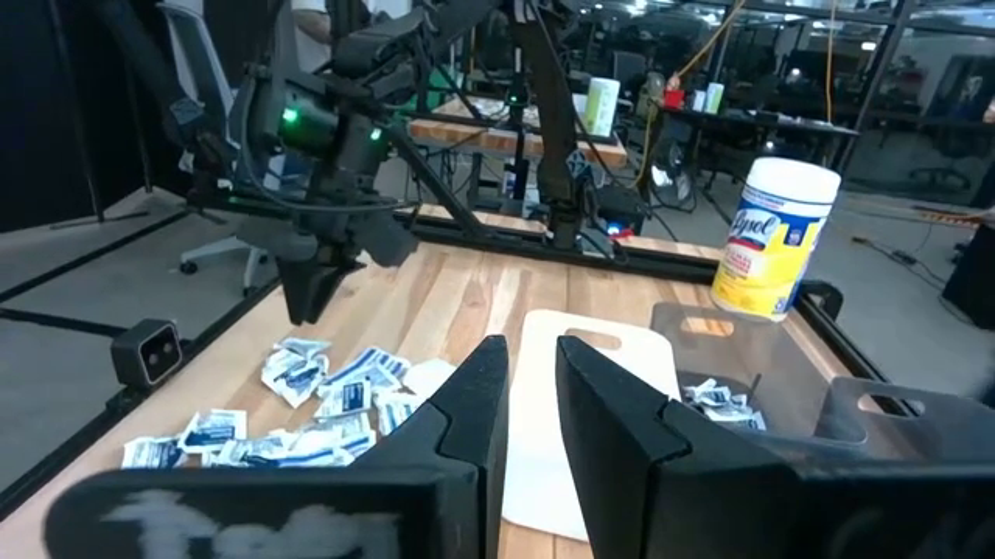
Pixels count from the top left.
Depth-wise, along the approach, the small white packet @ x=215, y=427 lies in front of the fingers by 25.2 centimetres.
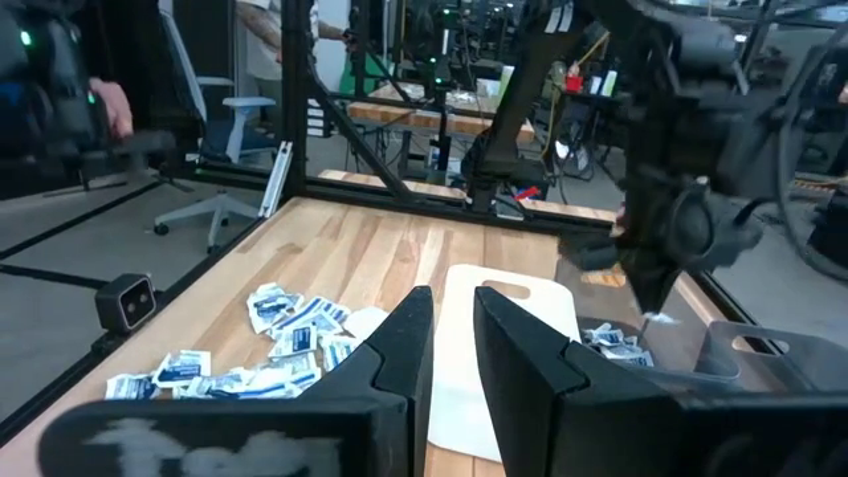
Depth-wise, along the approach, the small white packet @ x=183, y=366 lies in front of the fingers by 25.1 centimetres.
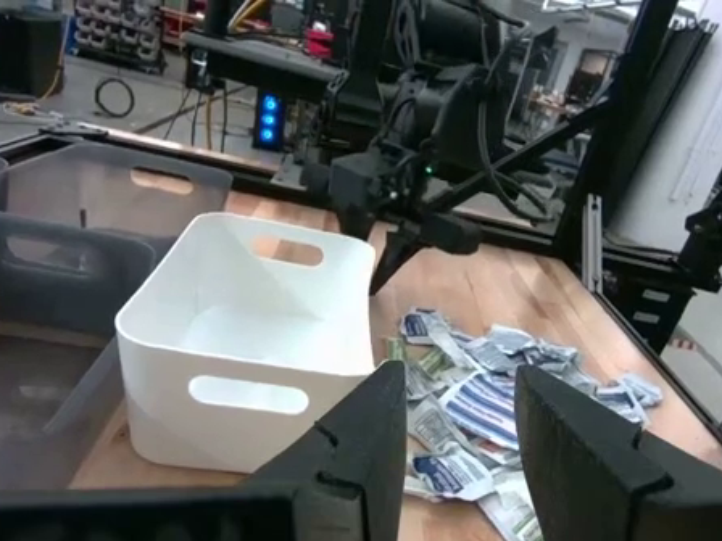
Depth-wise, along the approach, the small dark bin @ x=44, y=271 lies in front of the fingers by 24.0 centimetres.
